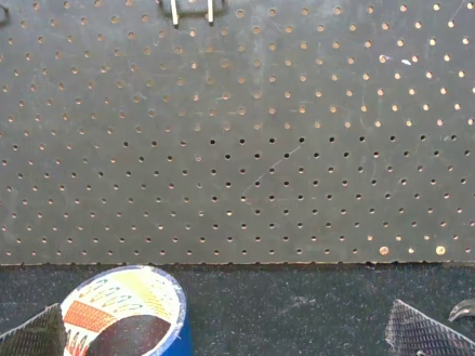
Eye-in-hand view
The tape roll located at (128, 350) never gets reached by a sideways scan starting at the image centre if the scan goes which way, left or right? Return JSON. -> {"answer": "right"}
Relative to the tape roll located at (128, 350), does the gripper go toward or away from it when sliding slightly left in the camera's view? Return JSON. -> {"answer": "toward"}
